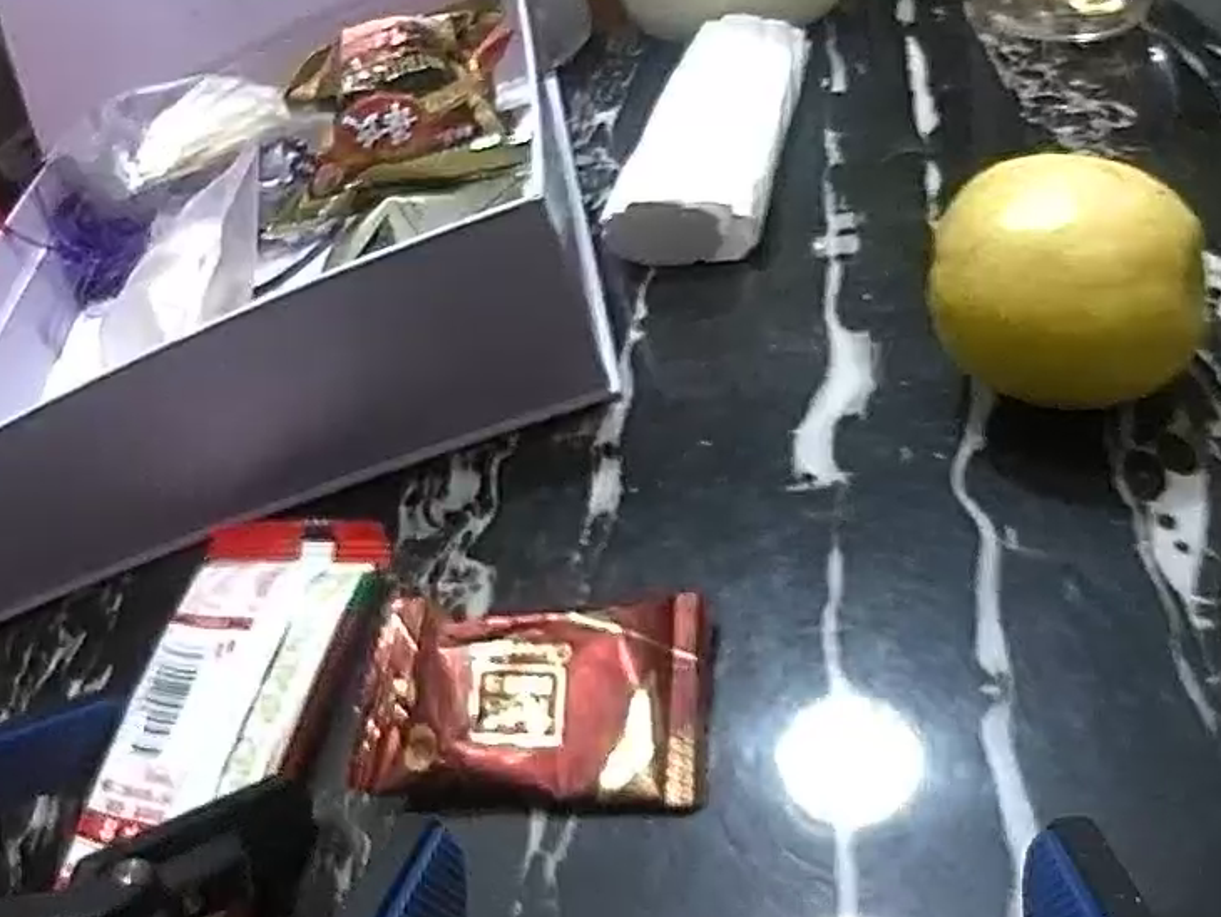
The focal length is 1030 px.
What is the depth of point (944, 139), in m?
0.301
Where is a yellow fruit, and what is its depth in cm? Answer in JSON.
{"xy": [1067, 261], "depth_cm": 18.2}
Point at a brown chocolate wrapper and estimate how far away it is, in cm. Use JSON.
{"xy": [584, 708], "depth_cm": 18.4}
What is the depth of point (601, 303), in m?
0.271
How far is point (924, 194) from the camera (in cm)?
28.2
